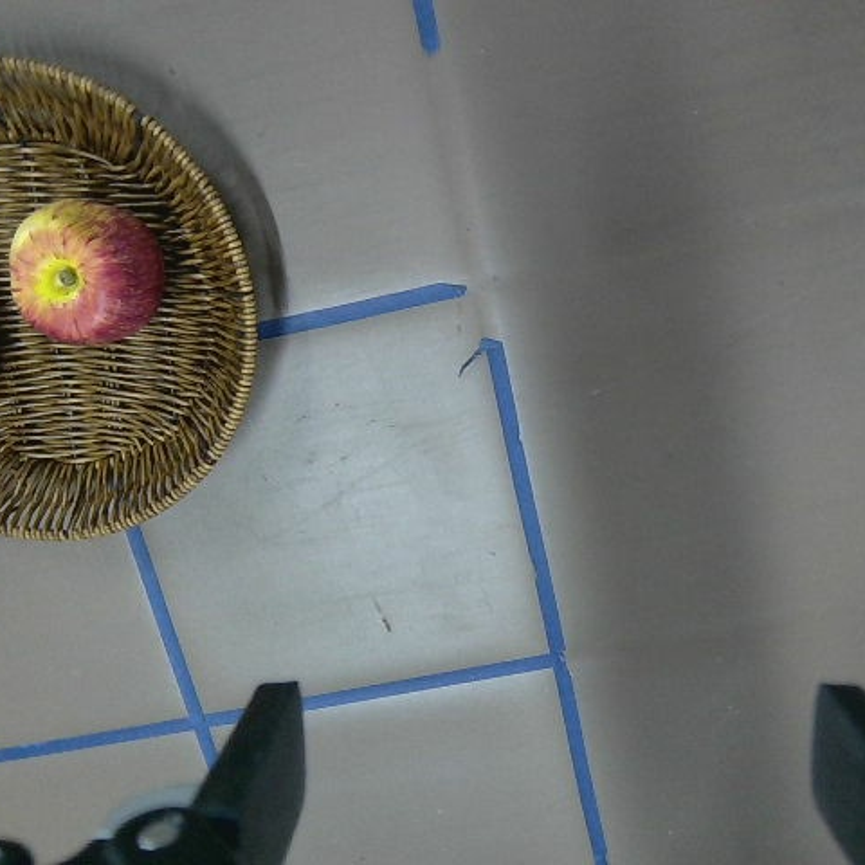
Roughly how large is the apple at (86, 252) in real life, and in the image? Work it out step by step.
Physical size ≈ 6.9 cm
Edges: (86, 200), (86, 343)
Size in pixels = 343 − 200 = 143 px
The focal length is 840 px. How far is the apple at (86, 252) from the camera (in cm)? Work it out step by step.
Distance = focal length × physical size / size in pixels = 840 × 6.9 / 143 = 40.5 cm
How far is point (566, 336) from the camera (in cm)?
47.1
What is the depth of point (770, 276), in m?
0.458
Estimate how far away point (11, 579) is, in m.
0.525
